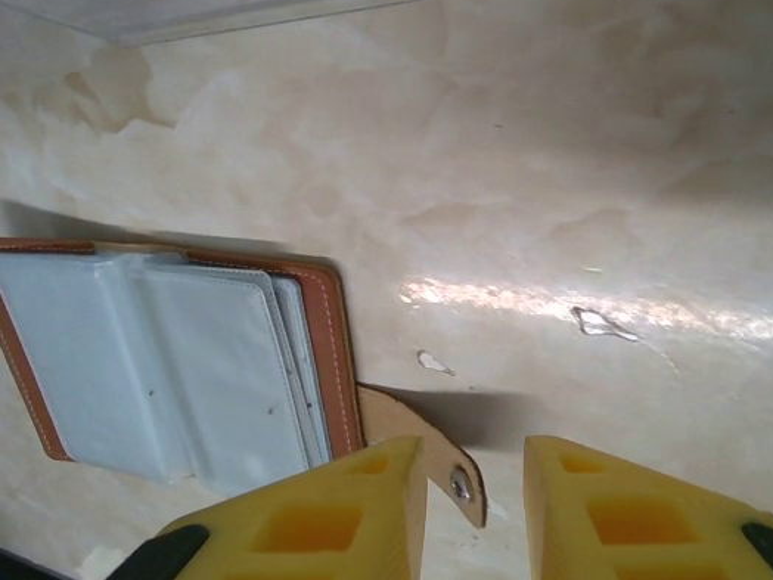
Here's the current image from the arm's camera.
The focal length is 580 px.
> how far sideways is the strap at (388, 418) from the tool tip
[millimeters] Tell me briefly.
Estimate: 27 mm left.
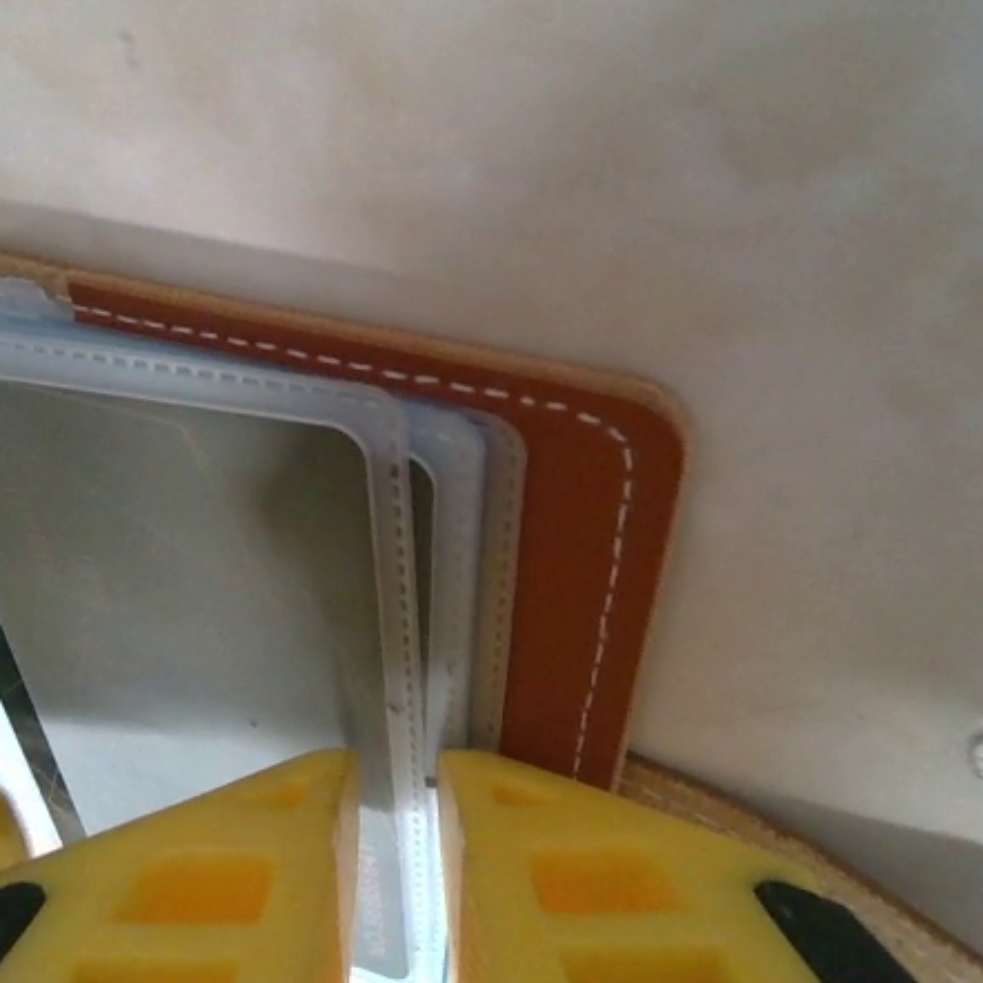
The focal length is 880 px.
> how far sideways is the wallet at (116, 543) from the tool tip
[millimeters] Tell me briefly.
Estimate: 29 mm left.
